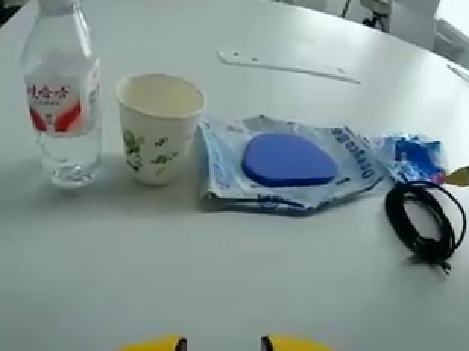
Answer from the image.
Q1. Checking: how far is the paper cup from my camera right now? A rough figure will do. Say it as you would aloud.
A1. Twenty-eight centimetres.

Q2. What's the minimum gripper opening that fits around the paper cup? A rough figure will do. Say it as you would aloud.
A2. Six centimetres.

Q3. Check the length of the paper cup. A rough figure will do. Say it as you would aloud.
A3. Ten centimetres.

